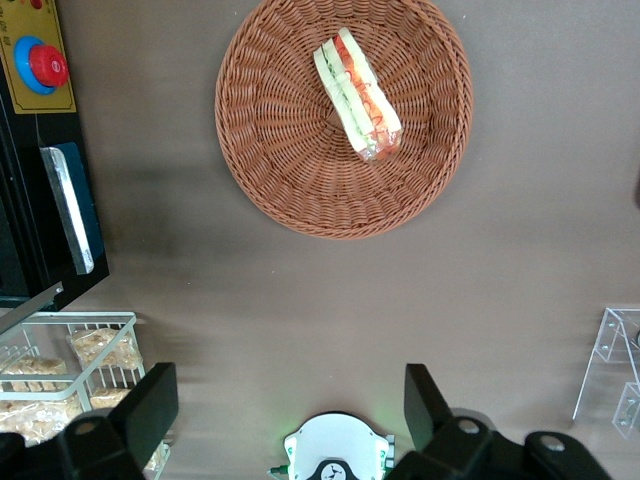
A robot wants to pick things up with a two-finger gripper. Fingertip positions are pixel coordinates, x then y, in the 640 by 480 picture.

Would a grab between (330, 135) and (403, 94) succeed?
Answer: Yes

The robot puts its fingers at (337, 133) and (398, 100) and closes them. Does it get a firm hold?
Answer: Yes

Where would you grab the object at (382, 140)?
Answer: [[325, 129], [397, 82]]

